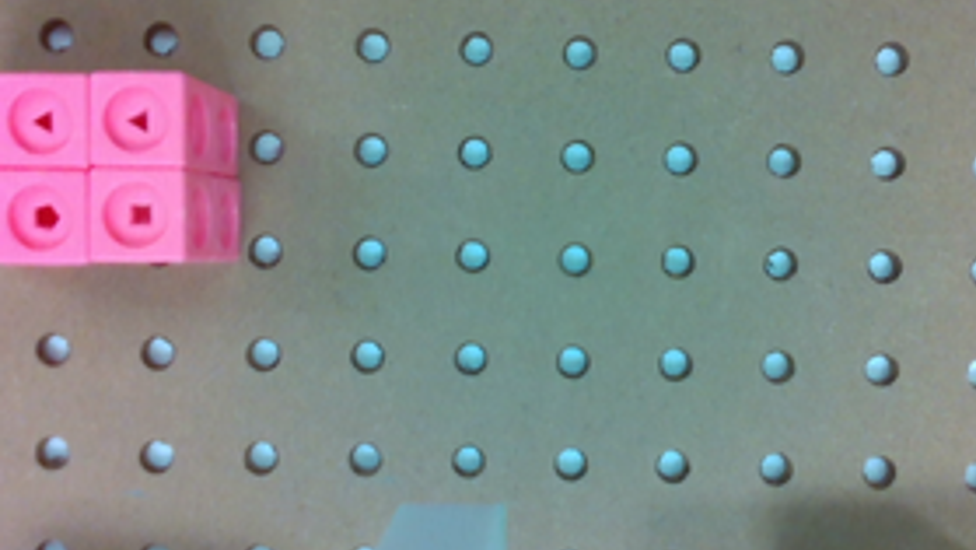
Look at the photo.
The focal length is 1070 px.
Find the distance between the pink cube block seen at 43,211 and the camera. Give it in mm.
233mm
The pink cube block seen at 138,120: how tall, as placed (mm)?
38mm
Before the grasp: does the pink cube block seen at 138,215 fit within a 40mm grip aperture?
Yes
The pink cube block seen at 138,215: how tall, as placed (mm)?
37mm
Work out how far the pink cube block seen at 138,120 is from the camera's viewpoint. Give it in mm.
228mm
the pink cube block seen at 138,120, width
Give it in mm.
19mm
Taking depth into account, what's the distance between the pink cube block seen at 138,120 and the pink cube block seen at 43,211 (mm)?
29mm
